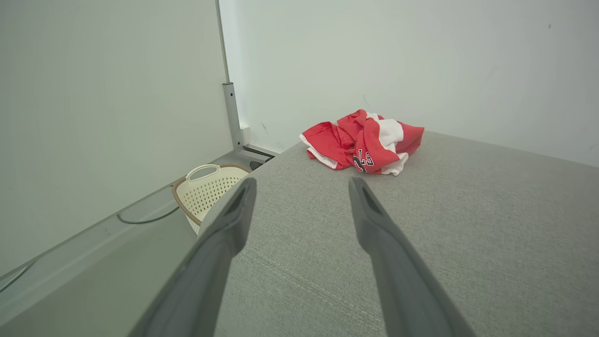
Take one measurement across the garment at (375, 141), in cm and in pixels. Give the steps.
True span ≈ 21.2 cm
Edge pixels: (300, 134), (418, 146)
Span in pixels = √((418 − 300)² + (146 − 134)²) = 119 px
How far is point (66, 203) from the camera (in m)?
0.584
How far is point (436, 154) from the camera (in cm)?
39.7
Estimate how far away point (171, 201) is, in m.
0.870
